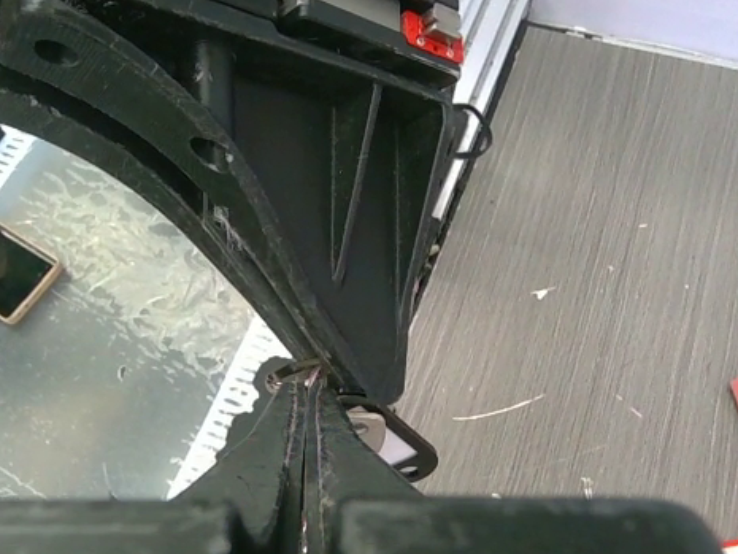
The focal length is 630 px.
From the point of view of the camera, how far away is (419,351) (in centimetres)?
55.7

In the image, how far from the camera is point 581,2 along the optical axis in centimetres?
75.9

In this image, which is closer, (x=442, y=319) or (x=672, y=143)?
(x=442, y=319)

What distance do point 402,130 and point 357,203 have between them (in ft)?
0.091

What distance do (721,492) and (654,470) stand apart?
50 mm

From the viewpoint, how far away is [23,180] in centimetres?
66.1

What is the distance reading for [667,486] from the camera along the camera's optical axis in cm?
49.9

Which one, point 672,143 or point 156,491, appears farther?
point 672,143

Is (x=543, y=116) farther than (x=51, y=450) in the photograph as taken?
Yes

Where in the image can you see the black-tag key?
(386, 442)

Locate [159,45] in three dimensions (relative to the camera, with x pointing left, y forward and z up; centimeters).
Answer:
(4.0, 12.0, 4.5)

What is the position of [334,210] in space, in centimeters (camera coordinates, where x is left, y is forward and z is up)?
(0.9, 15.1, 1.6)

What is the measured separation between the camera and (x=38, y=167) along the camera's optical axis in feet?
2.190

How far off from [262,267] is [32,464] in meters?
0.489

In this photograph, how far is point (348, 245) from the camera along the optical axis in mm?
150

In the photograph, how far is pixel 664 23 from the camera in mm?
737

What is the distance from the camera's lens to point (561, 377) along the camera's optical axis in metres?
0.543

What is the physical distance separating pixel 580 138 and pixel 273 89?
57.8cm
